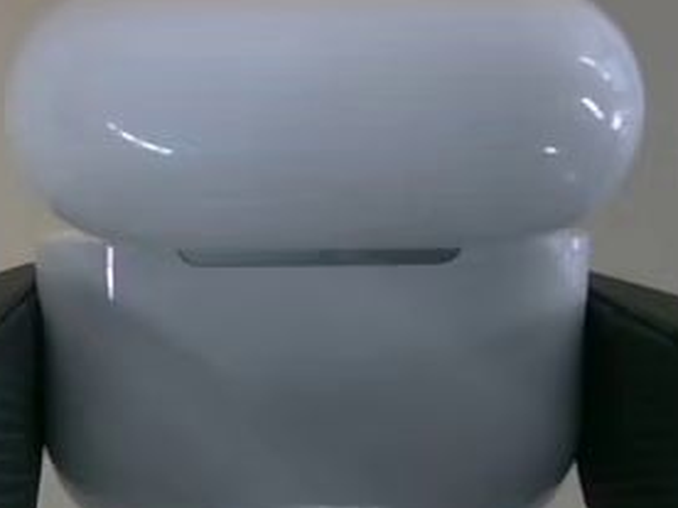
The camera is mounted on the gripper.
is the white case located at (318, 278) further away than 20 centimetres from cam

no

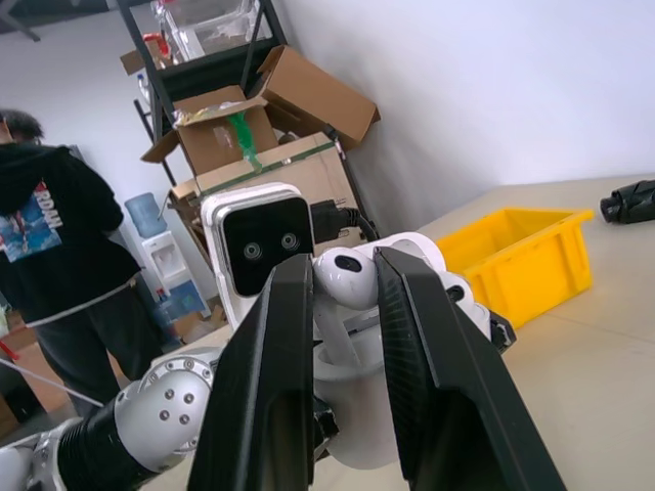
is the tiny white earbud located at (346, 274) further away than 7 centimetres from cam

yes

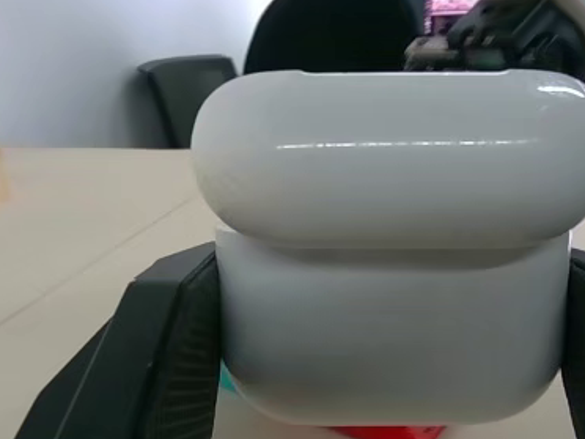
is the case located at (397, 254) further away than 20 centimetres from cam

no

